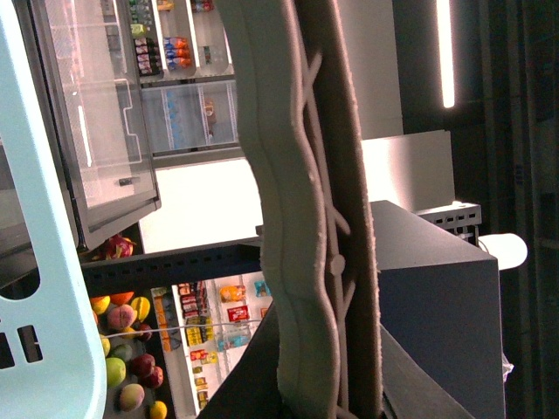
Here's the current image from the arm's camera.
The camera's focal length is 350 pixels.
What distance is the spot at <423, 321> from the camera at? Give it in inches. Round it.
11in
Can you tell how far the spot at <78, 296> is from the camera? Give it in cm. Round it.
21cm
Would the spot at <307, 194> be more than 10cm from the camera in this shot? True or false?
false
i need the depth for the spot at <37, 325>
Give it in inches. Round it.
8in
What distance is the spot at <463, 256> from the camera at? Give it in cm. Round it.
29cm
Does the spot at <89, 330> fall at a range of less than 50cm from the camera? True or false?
true
